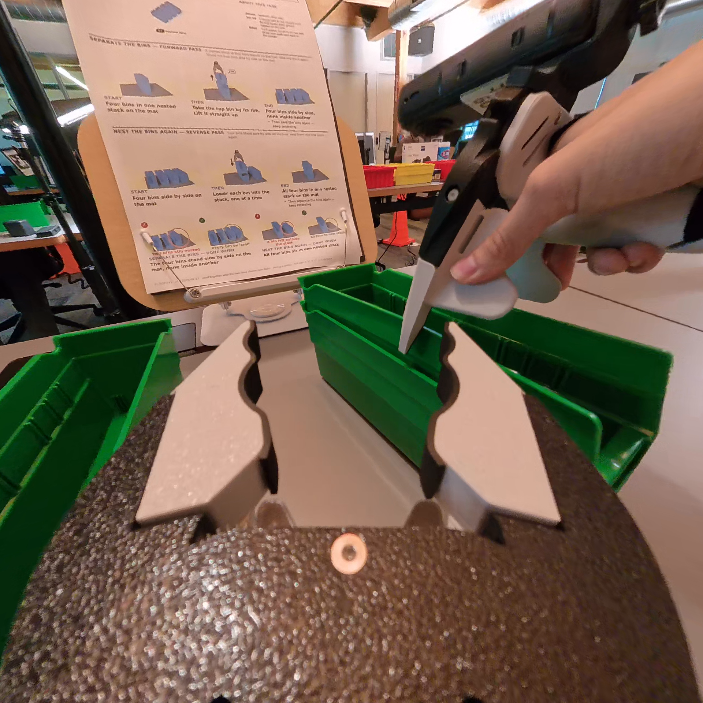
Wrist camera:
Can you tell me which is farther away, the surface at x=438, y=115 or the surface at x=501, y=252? the surface at x=438, y=115
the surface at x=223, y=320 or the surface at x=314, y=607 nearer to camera the surface at x=314, y=607
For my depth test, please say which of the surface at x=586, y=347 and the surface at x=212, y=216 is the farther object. the surface at x=212, y=216
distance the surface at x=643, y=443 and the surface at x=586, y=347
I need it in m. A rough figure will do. ~0.06 meters
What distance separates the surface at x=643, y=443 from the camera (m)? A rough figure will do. ~0.17 meters
